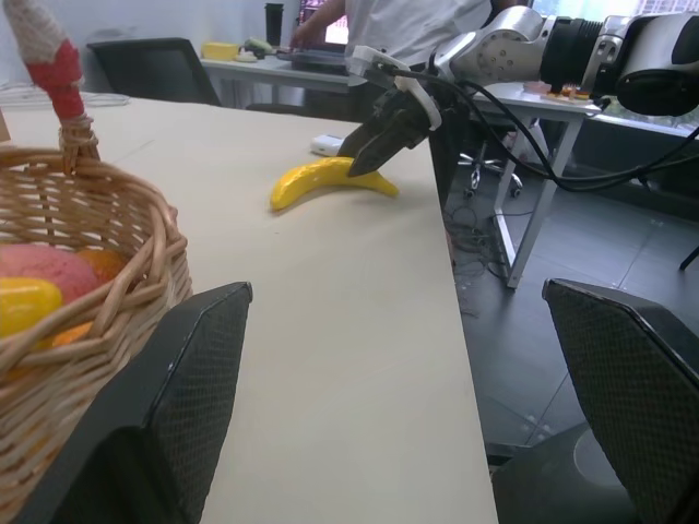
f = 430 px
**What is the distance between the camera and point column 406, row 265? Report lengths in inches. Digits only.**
15.2

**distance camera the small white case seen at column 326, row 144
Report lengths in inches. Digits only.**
23.4

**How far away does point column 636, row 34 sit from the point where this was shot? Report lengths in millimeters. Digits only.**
343

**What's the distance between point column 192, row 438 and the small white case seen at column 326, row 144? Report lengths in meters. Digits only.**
0.563

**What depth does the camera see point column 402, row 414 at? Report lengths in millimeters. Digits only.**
245

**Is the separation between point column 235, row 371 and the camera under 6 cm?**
No

